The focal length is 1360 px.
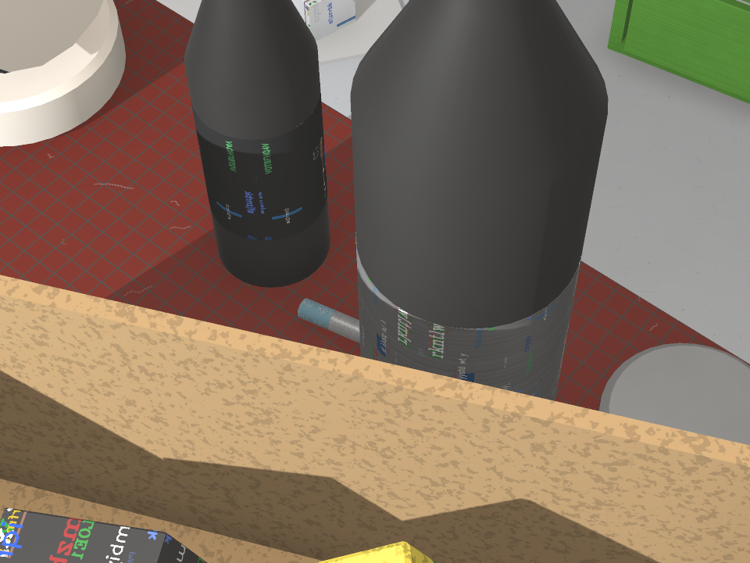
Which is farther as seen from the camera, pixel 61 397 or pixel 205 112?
pixel 205 112

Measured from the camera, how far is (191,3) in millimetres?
1772

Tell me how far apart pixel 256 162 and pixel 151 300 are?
0.118m

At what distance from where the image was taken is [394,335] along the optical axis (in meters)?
0.526

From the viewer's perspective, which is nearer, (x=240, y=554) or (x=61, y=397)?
(x=61, y=397)

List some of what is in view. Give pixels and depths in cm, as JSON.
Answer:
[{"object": "battery", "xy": [330, 319], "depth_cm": 68.1}]

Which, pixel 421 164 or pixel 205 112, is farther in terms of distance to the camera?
pixel 205 112

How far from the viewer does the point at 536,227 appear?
1.510ft

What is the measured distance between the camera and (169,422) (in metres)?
0.543

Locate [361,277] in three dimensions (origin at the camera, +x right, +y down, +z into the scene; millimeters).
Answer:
(-5, -1, 529)

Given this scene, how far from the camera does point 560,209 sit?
0.460 m

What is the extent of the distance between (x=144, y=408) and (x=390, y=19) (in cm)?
127.7

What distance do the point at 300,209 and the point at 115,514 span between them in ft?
0.554

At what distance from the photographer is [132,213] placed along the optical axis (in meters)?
0.734

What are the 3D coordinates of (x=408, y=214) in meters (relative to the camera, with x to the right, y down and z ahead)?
(0.011, -0.023, 0.459)

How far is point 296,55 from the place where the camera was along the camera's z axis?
23.28 inches

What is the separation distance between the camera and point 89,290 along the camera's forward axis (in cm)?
70.5

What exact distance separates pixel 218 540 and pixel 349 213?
20.0 cm
